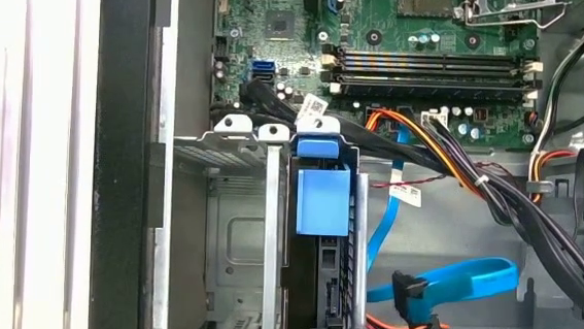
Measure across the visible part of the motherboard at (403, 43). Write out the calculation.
True span ≈ 24.1 cm
Edge pixels: (215, 43), (537, 43)
Apparent span = 537 - 215 = 322 px
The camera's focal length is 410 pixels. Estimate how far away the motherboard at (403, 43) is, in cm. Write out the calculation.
Depth = focal length · true span / apparent span = 410 · 24.1 / 322 = 30.7 cm
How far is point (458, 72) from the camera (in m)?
0.300
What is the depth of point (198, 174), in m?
0.287
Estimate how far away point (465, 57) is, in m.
0.300
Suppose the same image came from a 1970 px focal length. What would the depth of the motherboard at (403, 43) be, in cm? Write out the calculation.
Depth = focal length · true span / apparent span = 1970 · 24.1 / 322 = 147.4 cm
